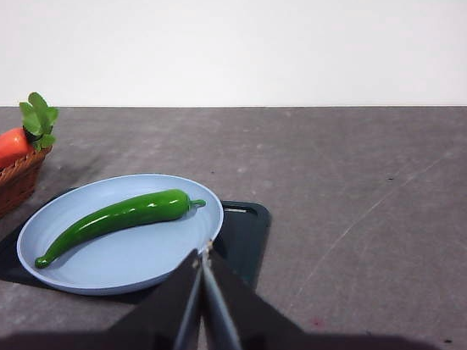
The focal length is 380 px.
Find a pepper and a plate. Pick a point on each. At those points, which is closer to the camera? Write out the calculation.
Pepper: pixel (166, 205), depth ≈ 39.7 cm
Plate: pixel (129, 260), depth ≈ 36.0 cm
Depths: 36.0 < 39.7
Answer: plate
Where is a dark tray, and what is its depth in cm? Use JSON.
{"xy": [240, 241], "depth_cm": 37.9}
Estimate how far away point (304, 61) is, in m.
0.692
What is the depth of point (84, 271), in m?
0.351
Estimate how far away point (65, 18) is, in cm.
74.3
